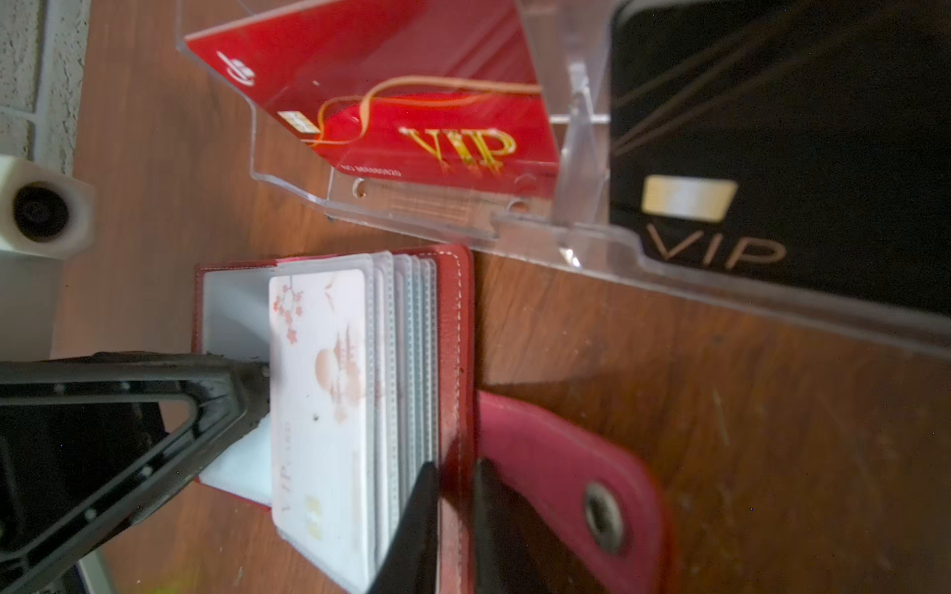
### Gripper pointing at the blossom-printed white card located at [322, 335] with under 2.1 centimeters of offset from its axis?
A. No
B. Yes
A

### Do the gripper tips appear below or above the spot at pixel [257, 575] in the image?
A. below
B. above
B

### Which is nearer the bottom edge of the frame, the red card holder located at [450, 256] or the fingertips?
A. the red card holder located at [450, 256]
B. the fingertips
B

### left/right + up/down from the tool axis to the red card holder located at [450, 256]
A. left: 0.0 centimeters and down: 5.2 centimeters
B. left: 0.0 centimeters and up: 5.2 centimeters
B

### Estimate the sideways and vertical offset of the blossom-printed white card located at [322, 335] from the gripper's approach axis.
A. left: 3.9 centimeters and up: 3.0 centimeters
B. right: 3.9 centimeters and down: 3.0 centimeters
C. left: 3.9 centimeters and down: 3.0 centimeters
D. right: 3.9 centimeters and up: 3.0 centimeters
A

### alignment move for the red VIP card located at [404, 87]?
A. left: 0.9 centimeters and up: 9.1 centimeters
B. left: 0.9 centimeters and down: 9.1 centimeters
A

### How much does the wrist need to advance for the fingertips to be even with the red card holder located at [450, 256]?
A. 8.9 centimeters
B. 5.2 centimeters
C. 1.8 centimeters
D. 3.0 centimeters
D

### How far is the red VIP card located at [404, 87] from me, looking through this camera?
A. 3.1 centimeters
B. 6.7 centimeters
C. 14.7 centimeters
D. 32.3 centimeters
B

